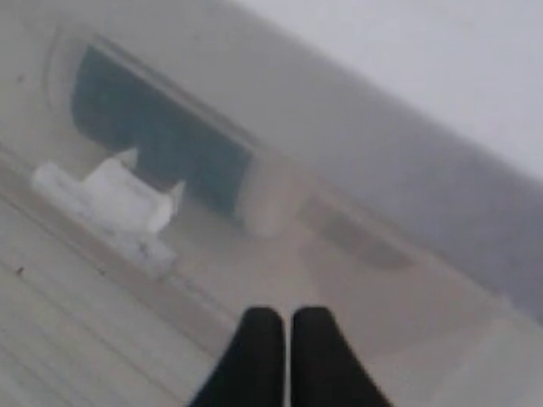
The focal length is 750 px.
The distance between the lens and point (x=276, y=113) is 88 millimeters.
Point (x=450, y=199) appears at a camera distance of 78 millimeters.
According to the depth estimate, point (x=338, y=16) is 82 millimeters from the camera.
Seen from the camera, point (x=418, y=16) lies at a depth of 84 millimeters.
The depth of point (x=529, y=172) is 72 millimeters.
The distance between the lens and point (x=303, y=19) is 82 millimeters.
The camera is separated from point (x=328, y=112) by 83 millimeters.
